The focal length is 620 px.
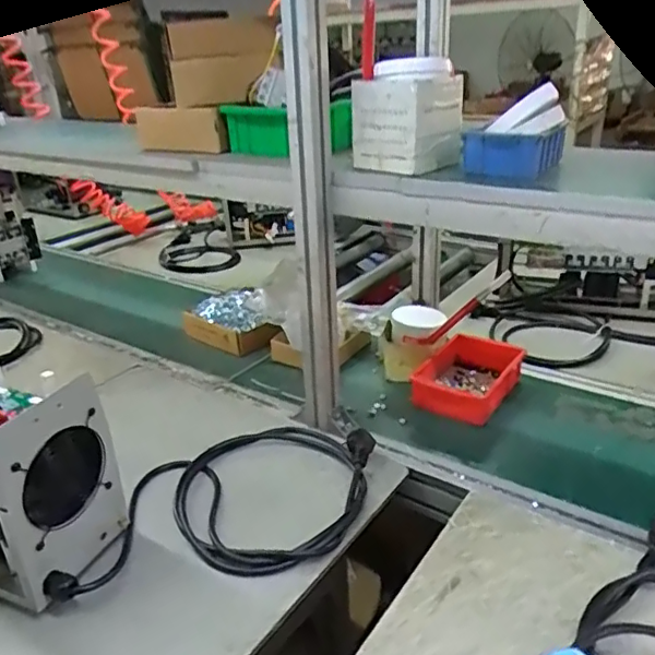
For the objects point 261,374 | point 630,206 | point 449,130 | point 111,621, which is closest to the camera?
point 630,206

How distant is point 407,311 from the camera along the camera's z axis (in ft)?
3.692

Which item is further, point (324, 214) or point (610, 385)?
point (610, 385)

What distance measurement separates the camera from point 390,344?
3.615 ft

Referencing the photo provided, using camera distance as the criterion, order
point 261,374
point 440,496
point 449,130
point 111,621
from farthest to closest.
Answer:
point 261,374, point 440,496, point 449,130, point 111,621

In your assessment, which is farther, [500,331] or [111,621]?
[500,331]

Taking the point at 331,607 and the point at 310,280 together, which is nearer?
the point at 310,280

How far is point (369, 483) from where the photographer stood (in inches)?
33.25

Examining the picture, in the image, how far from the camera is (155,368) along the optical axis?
1212mm

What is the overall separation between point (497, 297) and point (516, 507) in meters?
0.655

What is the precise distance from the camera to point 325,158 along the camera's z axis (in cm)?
78.7

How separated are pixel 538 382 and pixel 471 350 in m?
0.128

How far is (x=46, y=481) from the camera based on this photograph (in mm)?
653

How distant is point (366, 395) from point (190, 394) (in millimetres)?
313

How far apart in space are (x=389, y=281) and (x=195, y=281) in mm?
567

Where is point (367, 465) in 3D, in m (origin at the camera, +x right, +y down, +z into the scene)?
(0.057, 0.198, 0.885)

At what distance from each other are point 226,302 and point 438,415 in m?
0.511

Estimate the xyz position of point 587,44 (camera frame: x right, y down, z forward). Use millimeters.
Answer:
(1022, -1112, 2422)

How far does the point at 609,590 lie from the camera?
2.129ft

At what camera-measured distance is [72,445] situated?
674 millimetres

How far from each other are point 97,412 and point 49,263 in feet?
4.029

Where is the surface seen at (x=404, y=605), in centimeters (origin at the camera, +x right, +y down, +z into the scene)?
(8.4, 30.3, 67.2)

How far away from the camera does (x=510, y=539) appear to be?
745 millimetres
